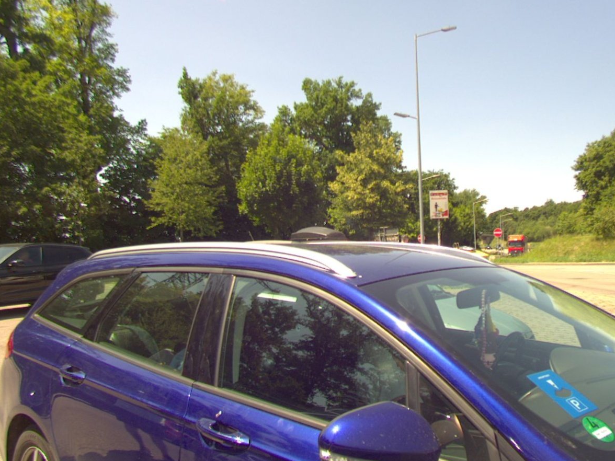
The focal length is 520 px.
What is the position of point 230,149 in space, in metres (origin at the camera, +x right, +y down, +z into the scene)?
(-6.68, -6.94, 46.82)

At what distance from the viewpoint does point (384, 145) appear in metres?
24.5

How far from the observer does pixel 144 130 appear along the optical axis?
43691 mm

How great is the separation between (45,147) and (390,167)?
18506mm

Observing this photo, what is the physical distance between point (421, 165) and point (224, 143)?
2172 centimetres

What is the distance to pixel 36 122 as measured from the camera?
2952cm

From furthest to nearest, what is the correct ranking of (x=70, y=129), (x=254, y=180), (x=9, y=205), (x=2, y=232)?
(x=254, y=180) → (x=70, y=129) → (x=2, y=232) → (x=9, y=205)

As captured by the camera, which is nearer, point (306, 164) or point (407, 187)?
point (407, 187)

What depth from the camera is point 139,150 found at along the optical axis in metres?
40.5

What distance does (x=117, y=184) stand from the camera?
129ft

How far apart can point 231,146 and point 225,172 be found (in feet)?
9.12

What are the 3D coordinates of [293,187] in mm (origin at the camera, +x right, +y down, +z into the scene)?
(-886, -2795, 35149)

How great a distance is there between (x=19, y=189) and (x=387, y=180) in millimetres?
17747

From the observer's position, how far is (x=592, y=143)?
4879 centimetres

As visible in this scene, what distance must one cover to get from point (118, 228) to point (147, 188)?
3535 mm

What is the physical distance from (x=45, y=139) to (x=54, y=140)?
72.3 inches

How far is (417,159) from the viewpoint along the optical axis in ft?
88.2

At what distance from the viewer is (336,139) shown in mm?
71873

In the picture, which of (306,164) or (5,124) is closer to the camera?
(5,124)

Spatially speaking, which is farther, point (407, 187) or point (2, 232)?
point (2, 232)

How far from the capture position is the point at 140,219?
39956 mm

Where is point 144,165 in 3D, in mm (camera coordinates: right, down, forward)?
(-12109, -4648, 39930)

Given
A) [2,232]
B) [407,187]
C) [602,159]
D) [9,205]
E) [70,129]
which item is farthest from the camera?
[602,159]
